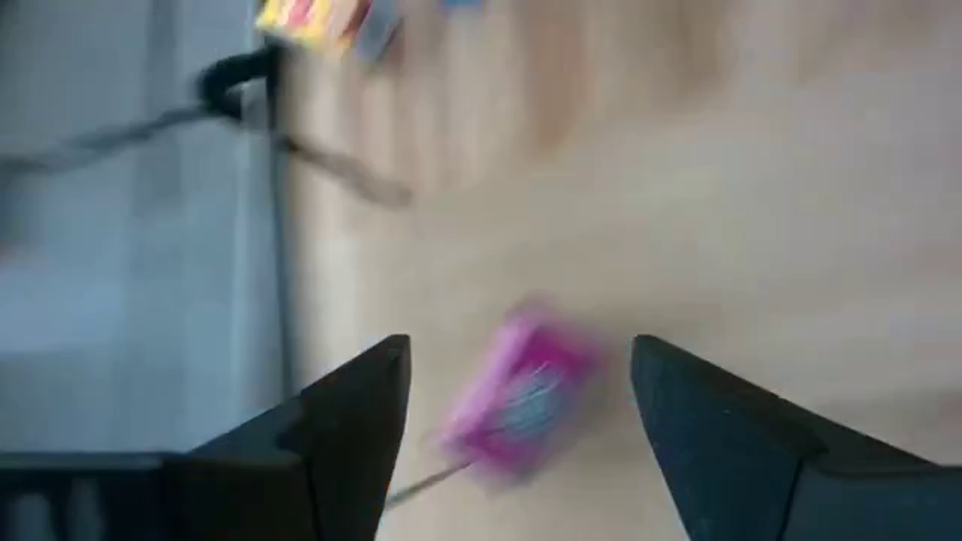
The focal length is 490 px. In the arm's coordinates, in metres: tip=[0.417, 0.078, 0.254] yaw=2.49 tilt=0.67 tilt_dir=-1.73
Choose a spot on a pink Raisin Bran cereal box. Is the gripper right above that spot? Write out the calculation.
Pink Raisin Bran cereal box: at (513, 411)
Where the gripper would land: (624, 377)
Offset right in the picture ≈ -0.038 m
Offset up in the picture ≈ -0.016 m
Picture right, in the arm's axes = (cos(yaw), sin(yaw)) = (cos(2.49), sin(2.49)) = (-0.795, 0.606)
Picture up, in the arm's axes = (-sin(yaw), cos(yaw)) = (-0.606, -0.795)
Move = offset right · picture right + offset up · picture up = -0.038 · (-0.795, 0.606) + (-0.016) · (-0.606, -0.795) = (0.040, -0.010) m
Goal = tip + move = (0.417, 0.078) + (0.040, -0.010) = (0.457, 0.068) m
Length of the move = √(0.040² + (-0.010)²) = 0.041 m
Lined up (within 0.02 m)? 0.041 ≥ 0.02, so no
